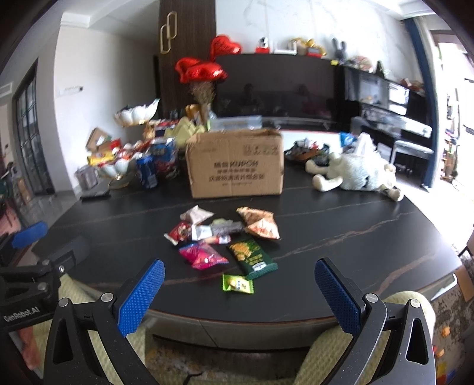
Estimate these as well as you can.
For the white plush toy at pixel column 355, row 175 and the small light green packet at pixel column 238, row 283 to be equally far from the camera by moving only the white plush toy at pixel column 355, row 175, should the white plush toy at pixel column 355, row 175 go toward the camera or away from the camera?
toward the camera
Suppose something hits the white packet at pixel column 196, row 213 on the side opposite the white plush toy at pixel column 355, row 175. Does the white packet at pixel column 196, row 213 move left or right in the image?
right
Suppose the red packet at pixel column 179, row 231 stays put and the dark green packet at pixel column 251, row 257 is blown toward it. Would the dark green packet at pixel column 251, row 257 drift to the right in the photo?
no
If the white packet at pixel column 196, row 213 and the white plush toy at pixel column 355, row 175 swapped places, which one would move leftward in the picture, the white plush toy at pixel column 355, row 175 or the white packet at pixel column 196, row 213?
the white plush toy
